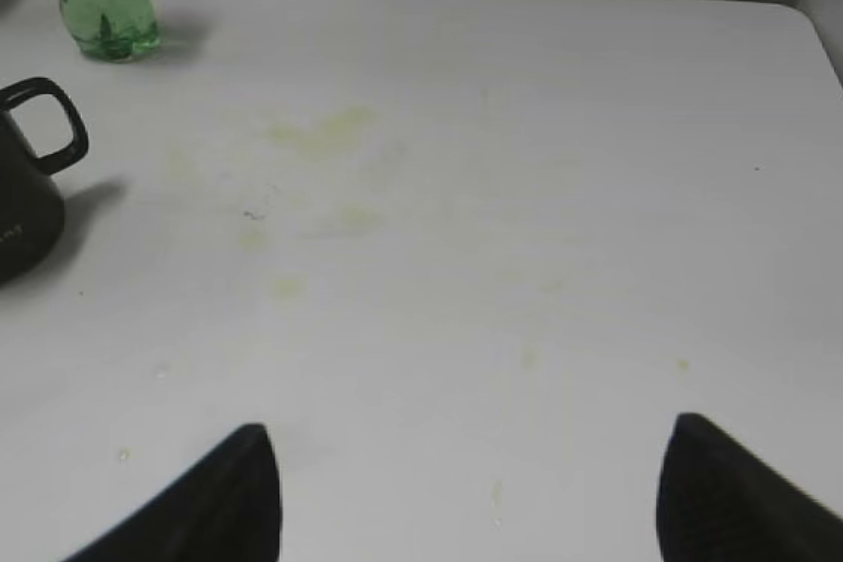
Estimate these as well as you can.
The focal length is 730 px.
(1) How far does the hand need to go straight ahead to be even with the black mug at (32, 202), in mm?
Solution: 288
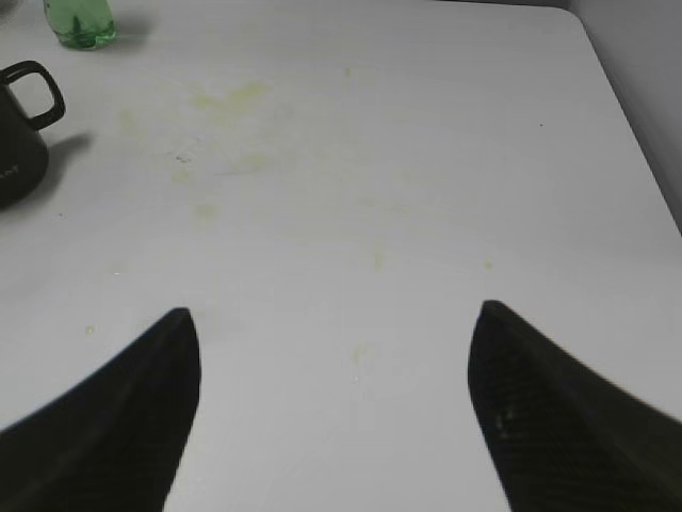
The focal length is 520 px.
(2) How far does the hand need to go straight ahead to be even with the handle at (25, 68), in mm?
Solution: 310
